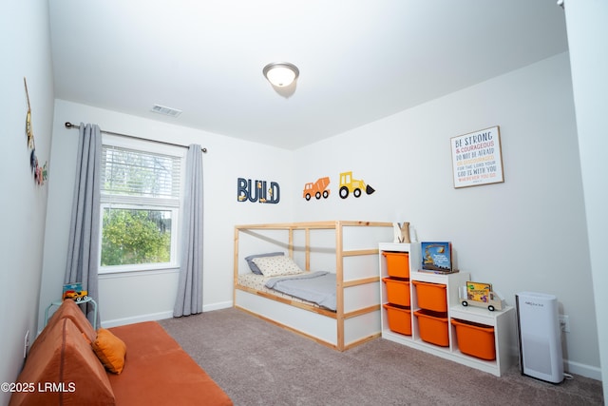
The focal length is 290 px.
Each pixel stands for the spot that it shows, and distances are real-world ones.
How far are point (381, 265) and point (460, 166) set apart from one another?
3.94 feet

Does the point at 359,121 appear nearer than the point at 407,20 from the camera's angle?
No

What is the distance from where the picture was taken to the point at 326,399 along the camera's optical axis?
1792 mm

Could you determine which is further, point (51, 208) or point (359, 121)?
point (359, 121)

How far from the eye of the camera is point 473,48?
2.20 meters

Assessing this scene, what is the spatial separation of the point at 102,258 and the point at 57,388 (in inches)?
103

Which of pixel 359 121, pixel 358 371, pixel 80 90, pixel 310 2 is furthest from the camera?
pixel 359 121

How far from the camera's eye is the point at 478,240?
263 cm

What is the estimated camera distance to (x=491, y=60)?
7.72 feet

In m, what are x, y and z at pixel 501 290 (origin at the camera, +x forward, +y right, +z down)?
(2.48, 1.67, 0.74)

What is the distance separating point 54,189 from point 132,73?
1.46m

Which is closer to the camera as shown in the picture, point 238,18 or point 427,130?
point 238,18

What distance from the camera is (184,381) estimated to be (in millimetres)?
1370

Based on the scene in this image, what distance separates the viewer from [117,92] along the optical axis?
2.86 metres

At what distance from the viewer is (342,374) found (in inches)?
82.6

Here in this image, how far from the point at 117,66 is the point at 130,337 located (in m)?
2.11

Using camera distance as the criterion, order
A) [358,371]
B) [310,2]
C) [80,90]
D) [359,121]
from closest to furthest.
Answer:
[310,2] < [358,371] < [80,90] < [359,121]

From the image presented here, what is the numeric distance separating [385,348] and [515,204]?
164 centimetres

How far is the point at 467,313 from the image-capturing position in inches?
88.9

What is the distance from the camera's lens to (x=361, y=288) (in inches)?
108

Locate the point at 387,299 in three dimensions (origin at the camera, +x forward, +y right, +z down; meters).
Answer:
(2.90, 0.82, 0.96)

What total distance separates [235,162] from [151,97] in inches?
57.4

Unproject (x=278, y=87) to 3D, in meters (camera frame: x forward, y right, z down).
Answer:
(2.78, -0.24, -1.10)
